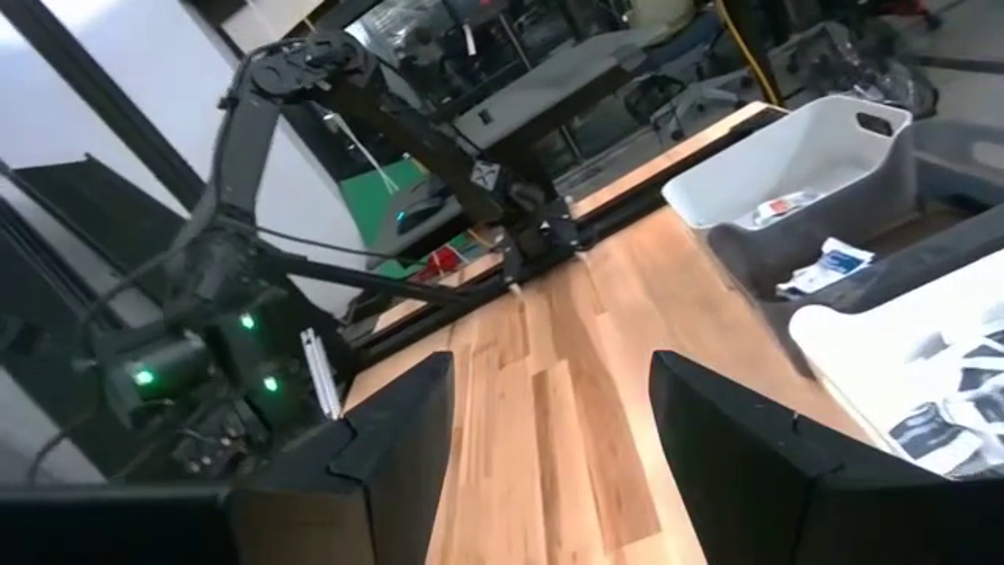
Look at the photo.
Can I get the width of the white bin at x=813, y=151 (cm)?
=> 8.0 centimetres
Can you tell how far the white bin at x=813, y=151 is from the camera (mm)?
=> 539 millimetres
